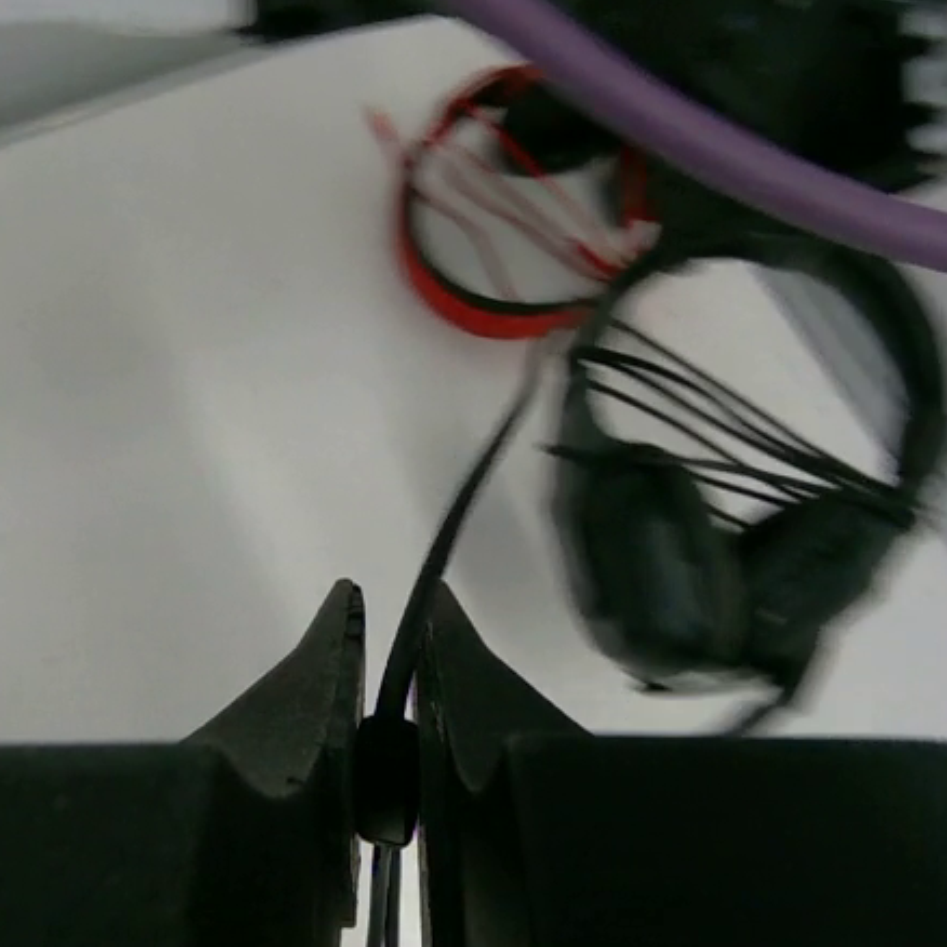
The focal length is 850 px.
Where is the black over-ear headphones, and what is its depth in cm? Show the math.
Position in the image: (686, 599)
Edges: (560, 437), (920, 488)
Size in pixels = √((920 − 560)² + (488 − 437)²) = 364 px
Real size ≈ 13.9 cm
Distance from the camera = focal length × real size / size in pixels = 850 × 13.9 / 364 = 32.5 cm
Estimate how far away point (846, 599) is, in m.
0.313
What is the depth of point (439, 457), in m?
0.530
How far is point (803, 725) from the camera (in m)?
0.494
